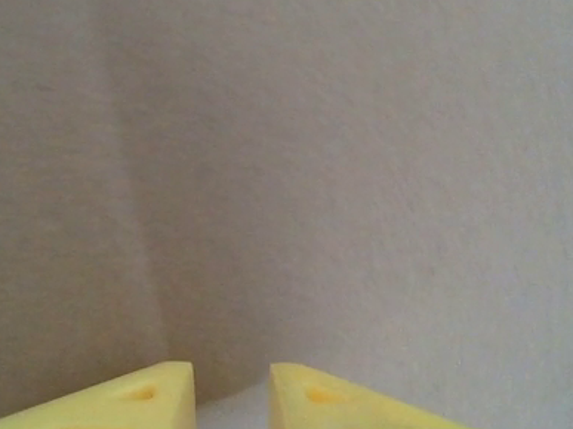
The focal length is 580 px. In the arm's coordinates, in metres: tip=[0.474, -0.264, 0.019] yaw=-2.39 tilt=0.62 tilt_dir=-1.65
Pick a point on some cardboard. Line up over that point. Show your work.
Cardboard: pixel (348, 82)
Spot straight below the gripper: (220, 382)
Gap right in the image: about 0.024 m
Gap up in the image: about 0.052 m
Image right, in the arm's axes = (cos(yaw), sin(yaw)) = (cos(-2.39), sin(-2.39)) = (-0.731, -0.683)
Image up, in the arm's axes = (-sin(yaw), cos(yaw)) = (0.683, -0.731)
Move = gap right * image right + gap up * image up = 0.024 * (-0.731, -0.683) + 0.052 * (0.683, -0.731) = (0.018, -0.054) m
New position = tip + move = (0.474, -0.264) + (0.018, -0.054) = (0.492, -0.318) m
Distance to move = sqrt(0.018^2 + (-0.054)^2) = 0.057 m
Lined up before moving (within 0.02 m)? 0.057 >= 0.02, so no
